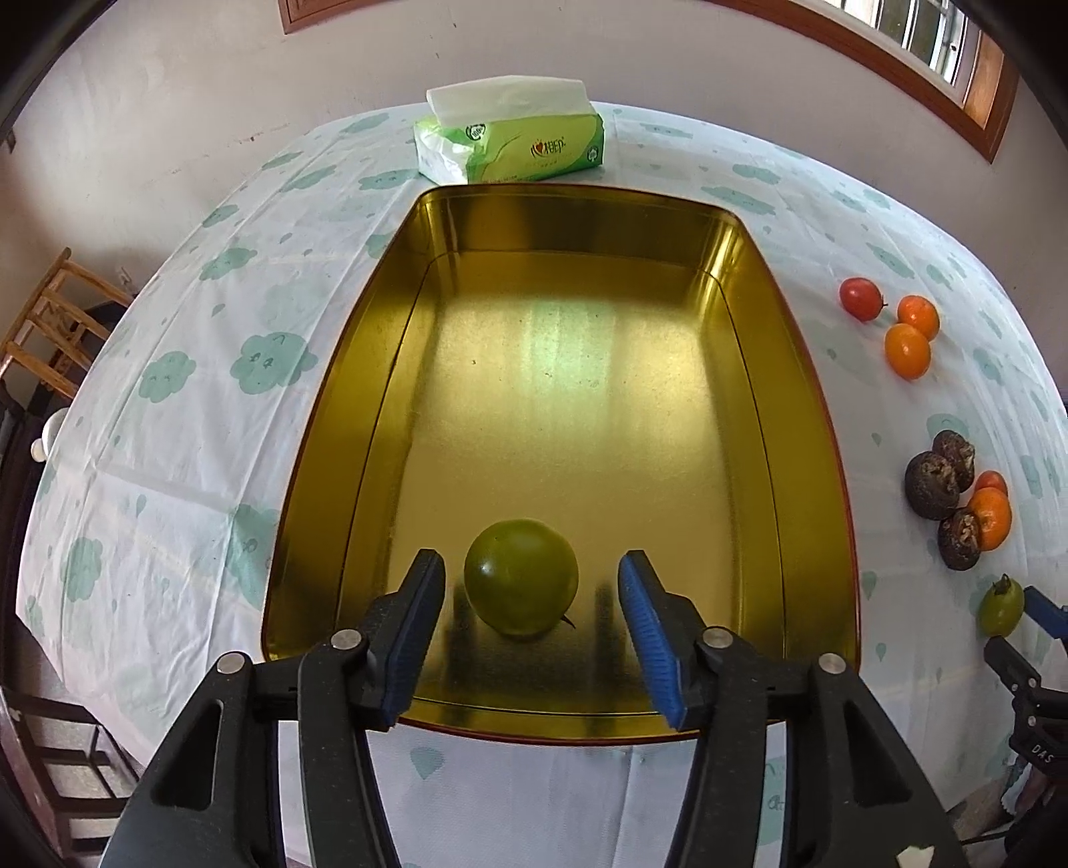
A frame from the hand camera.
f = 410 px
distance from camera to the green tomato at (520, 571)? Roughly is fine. 11 cm
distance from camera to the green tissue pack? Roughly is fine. 23 cm
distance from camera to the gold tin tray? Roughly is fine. 19 cm
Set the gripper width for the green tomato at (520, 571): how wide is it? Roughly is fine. 3 cm
